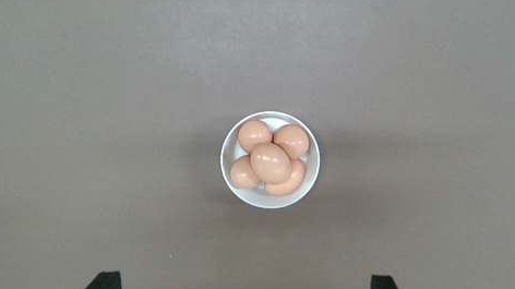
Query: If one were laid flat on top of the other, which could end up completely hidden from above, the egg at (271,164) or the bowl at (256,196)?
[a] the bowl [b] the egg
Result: [b] the egg
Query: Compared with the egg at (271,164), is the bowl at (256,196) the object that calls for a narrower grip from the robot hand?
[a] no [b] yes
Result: [a] no
